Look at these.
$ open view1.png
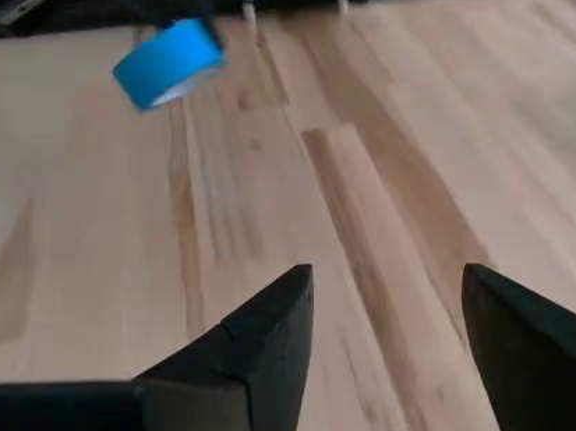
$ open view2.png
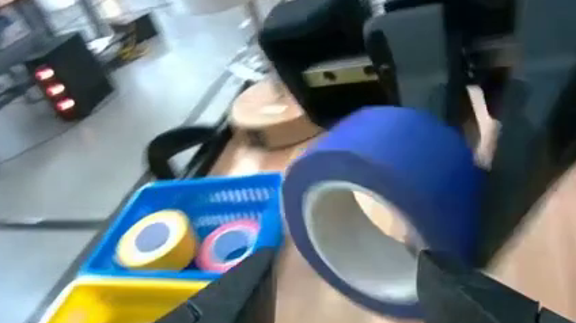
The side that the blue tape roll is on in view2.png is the right.
